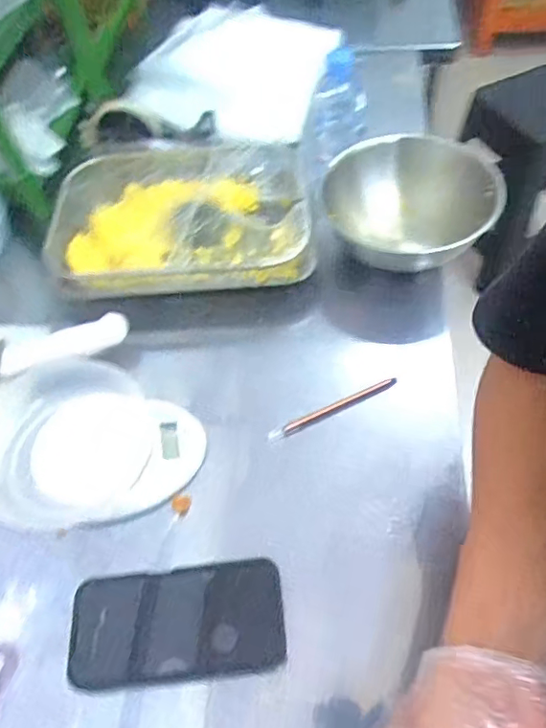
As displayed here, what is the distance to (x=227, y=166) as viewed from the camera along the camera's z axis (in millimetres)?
723

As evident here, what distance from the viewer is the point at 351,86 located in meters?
0.663

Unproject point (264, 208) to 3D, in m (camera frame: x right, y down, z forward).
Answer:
(-0.010, -0.195, 0.705)

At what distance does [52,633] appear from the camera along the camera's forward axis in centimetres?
46.7

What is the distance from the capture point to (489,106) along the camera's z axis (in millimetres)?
1614

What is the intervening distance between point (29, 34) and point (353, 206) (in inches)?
23.17

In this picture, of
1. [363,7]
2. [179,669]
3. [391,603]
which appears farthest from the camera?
[363,7]

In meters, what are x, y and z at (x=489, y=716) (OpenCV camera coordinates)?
(0.103, 0.167, 0.267)

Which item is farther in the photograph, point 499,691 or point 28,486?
point 28,486

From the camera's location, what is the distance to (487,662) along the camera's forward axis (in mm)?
279

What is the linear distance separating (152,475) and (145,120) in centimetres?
45.5

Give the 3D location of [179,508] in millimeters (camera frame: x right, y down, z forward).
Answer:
(-84, 129, 505)

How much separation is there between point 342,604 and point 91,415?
0.282 m

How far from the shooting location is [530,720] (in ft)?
0.868

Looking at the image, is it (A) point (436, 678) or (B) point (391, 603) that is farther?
(B) point (391, 603)

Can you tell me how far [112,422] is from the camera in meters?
0.529

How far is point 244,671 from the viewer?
0.430 metres

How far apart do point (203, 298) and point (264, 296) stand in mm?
73

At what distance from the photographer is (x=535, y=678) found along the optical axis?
27.1 centimetres

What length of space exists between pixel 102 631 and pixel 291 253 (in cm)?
40.0

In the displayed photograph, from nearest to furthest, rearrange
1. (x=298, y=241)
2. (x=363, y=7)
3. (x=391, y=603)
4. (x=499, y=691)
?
1. (x=499, y=691)
2. (x=391, y=603)
3. (x=298, y=241)
4. (x=363, y=7)

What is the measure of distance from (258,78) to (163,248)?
0.431m
